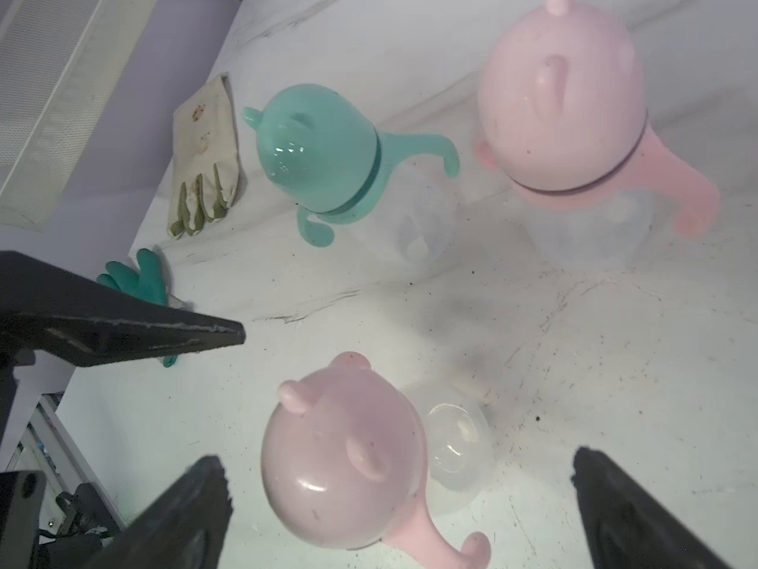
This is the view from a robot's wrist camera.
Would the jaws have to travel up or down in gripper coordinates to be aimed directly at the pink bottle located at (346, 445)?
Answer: Down
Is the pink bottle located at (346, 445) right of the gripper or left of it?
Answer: Left
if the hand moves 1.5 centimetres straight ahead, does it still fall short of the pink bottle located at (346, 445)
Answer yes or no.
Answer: Yes
